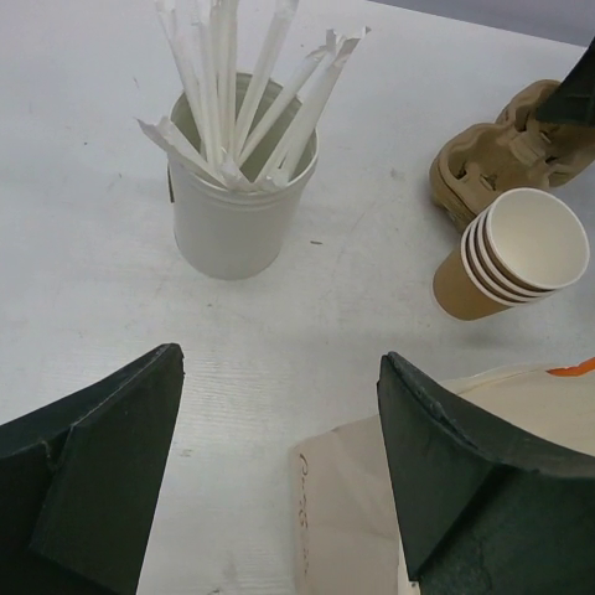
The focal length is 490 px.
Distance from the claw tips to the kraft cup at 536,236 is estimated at 33.5 cm.
